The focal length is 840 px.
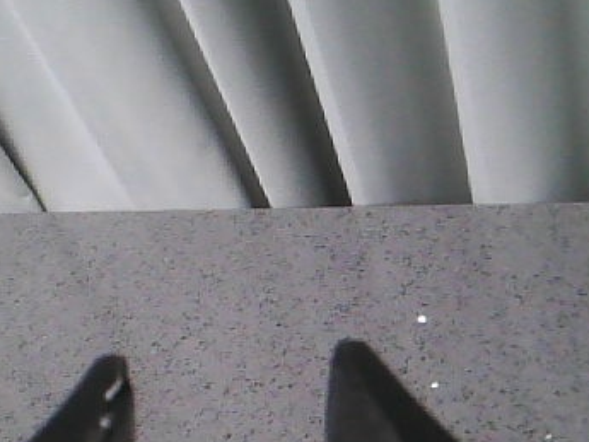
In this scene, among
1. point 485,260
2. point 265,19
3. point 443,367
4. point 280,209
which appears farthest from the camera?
point 280,209

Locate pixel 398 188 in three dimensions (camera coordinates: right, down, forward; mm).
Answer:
(70, -22, 578)

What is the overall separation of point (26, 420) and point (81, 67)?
236 millimetres

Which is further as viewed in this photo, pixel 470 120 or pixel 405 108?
pixel 405 108

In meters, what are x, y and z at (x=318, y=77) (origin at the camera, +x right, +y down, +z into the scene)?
(0.015, -0.091, 0.529)

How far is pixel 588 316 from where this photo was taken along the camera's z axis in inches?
17.45

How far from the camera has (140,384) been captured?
496 millimetres

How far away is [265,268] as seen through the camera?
551mm

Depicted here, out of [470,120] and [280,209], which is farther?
[280,209]

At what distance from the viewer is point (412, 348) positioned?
0.46 m

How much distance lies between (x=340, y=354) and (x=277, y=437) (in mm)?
336

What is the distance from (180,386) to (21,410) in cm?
10.6

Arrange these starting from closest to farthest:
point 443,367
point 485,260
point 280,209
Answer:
1. point 443,367
2. point 485,260
3. point 280,209

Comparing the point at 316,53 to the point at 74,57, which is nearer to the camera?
the point at 316,53

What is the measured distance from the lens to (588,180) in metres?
0.54

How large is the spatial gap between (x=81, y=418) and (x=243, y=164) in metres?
0.53

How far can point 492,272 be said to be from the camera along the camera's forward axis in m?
0.49

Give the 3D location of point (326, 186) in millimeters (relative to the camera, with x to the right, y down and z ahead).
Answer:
(23, -25, 607)

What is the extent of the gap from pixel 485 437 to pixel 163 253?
27.8cm

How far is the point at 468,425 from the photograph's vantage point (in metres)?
0.41

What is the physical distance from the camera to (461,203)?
57.3 cm

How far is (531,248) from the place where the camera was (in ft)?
1.62

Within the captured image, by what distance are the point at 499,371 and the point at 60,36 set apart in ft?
1.14
